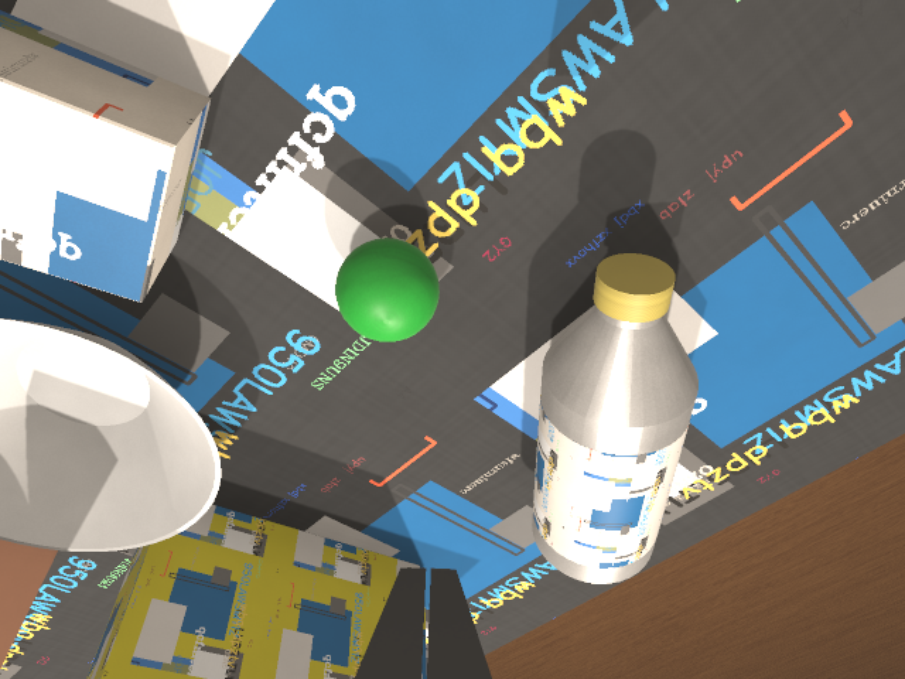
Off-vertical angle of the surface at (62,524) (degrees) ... 41 deg
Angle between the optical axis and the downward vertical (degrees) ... 39 deg
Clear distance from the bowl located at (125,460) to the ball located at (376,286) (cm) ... 7.1 cm
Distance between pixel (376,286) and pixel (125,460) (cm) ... 17.9 cm
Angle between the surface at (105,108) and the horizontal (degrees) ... 90 deg
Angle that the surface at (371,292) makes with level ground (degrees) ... 36 deg
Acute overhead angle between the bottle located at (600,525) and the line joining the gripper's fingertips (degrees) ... 85 deg
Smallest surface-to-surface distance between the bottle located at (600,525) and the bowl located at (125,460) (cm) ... 14.5 cm
